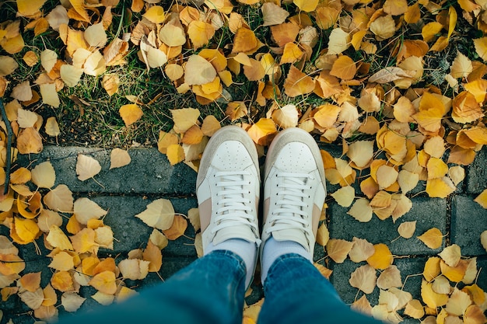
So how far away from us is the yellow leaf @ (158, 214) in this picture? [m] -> About 0.959 m.
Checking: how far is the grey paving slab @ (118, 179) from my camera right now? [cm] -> It's 96.5 cm away.
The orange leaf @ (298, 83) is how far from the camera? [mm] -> About 927 mm.
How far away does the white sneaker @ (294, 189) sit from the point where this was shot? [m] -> About 0.962 m from the camera.
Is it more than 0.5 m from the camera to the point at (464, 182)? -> yes
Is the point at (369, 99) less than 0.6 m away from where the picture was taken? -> no
